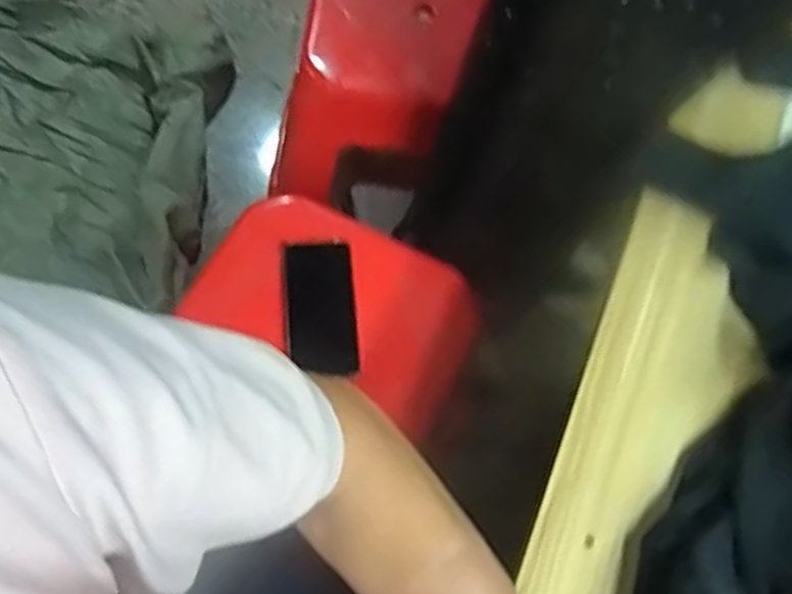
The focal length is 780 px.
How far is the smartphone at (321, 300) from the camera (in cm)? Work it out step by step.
Edges: (317, 242), (327, 375)
Actual size parallel to the image plane ≈ 14.7 cm
Size in the image = √((327 - 317)² + (375 - 242)²) = 133 px
Depth = focal length × actual size / size in the image = 780 × 14.7 / 133 = 86.2 cm
